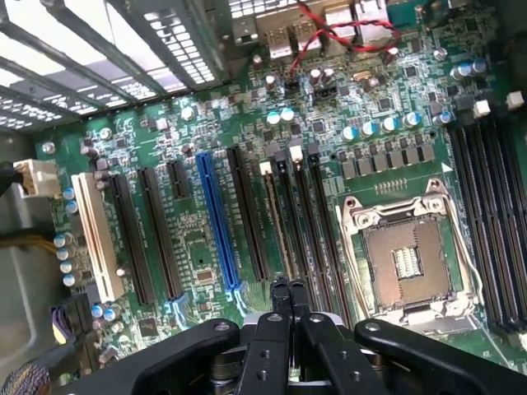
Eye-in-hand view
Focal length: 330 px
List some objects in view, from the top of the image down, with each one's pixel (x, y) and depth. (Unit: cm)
1. white power connector: [515, 100]; 19.2 cm
2. white power connector: [481, 109]; 19.2 cm
3. green computer motherboard: [362, 127]; 20.7 cm
4. blue expansion slot: [204, 161]; 21.2 cm
5. black expansion slot: [487, 167]; 21.1 cm
6. white power connector: [43, 174]; 20.6 cm
7. black memory slot: [147, 178]; 21.1 cm
8. black expansion slot: [179, 178]; 21.1 cm
9. black memory slot: [468, 185]; 20.9 cm
10. black memory slot: [488, 194]; 20.8 cm
11. black memory slot: [511, 215]; 20.9 cm
12. black expansion slot: [253, 232]; 21.2 cm
13. black expansion slot: [131, 237]; 21.6 cm
14. black memory slot: [285, 249]; 21.7 cm
15. white expansion slot: [101, 252]; 21.0 cm
16. black memory slot: [300, 253]; 21.7 cm
17. black expansion slot: [333, 255]; 21.5 cm
18. black memory slot: [320, 276]; 21.6 cm

